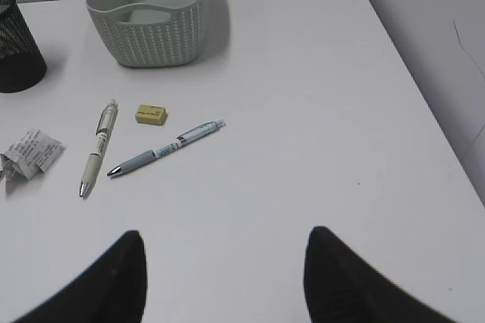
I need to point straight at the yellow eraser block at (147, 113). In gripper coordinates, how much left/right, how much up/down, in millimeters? left 86 / down 51
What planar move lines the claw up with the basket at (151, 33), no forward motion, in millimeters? left 83 / up 33
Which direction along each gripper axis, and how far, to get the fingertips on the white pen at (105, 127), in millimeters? left 134 / down 64 / forward 344
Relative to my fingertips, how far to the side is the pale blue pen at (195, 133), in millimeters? left 29
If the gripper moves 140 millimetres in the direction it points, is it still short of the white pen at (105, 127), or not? Yep
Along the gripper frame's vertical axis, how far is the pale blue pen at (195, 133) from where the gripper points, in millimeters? down 67
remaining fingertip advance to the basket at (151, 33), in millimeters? 412
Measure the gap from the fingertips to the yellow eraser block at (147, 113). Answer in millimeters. 369
